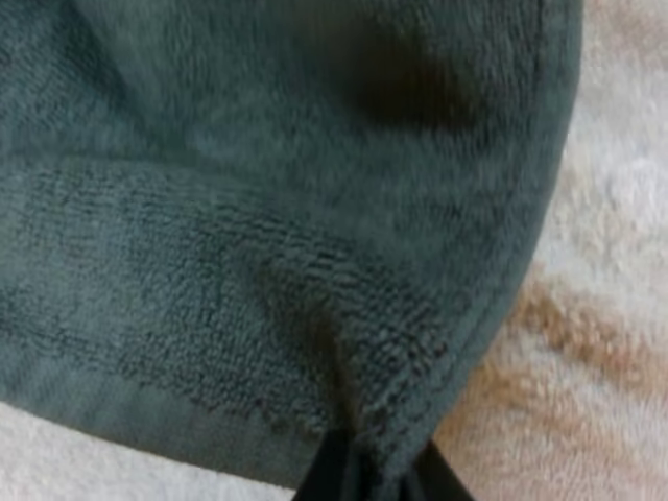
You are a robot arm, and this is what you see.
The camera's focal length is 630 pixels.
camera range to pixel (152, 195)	163mm
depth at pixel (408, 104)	161mm
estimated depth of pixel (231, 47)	170mm
